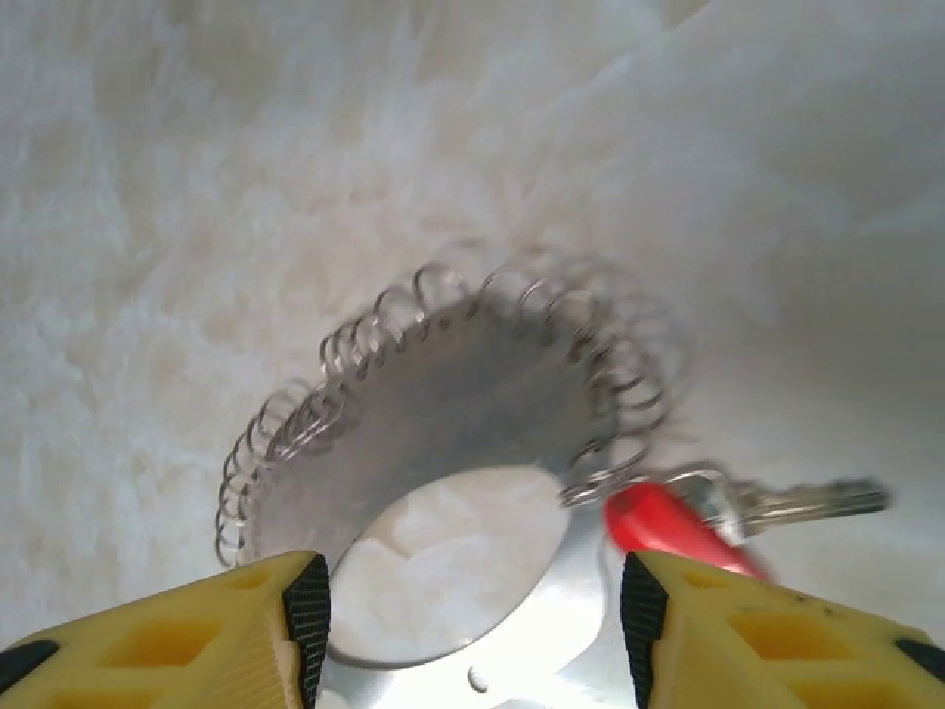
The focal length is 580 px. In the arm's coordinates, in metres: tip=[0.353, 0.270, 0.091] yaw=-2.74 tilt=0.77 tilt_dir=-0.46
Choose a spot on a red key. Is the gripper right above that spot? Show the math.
Red key: pixel (647, 520)
Going straight down, the gripper lands at: (625, 516)
Gap right in the picture ≈ 0.006 m
Gap up in the picture ≈ -0.001 m
Picture right, in the arm's axes = (cos(yaw), sin(yaw)) = (cos(-2.74), sin(-2.74)) = (-0.920, -0.391)
Picture up, in the arm's axes = (-sin(yaw), cos(yaw)) = (0.391, -0.920)
Move = gap right · picture right + gap up · picture up = 0.006 · (-0.920, -0.391) + (-0.001) · (0.391, -0.920) = (-0.006, -0.001) m
Target = tip + move = (0.353, 0.270) + (-0.006, -0.001) = (0.347, 0.269) m
Distance to move = √((-0.006)² + (-0.001)²) = 0.006 m
Lined up (within 0.02 m)? 0.006 < 0.02, so yes
